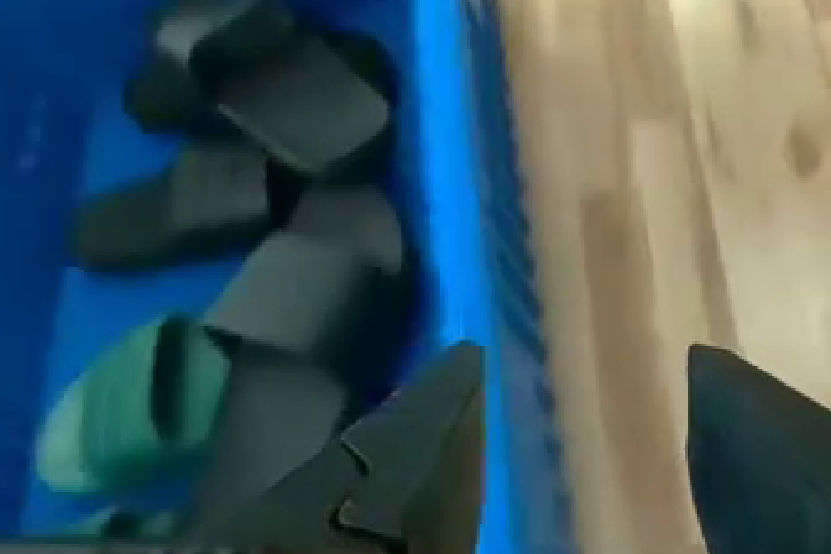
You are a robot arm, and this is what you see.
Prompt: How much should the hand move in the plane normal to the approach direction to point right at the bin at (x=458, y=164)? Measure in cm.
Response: Left: 4.1 centimetres / down: 3.4 centimetres

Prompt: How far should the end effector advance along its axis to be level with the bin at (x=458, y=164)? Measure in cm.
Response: 25.4 centimetres

